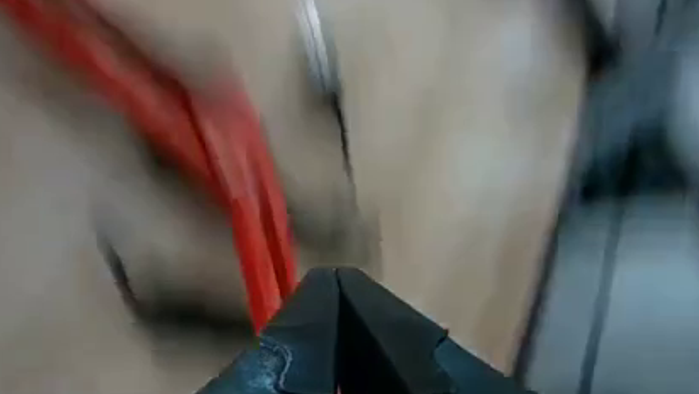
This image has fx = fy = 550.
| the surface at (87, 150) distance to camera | 23.4 centimetres |
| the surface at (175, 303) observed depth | 24.9 centimetres |
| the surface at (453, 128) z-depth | 44.7 centimetres |
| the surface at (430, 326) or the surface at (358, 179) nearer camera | the surface at (430, 326) |
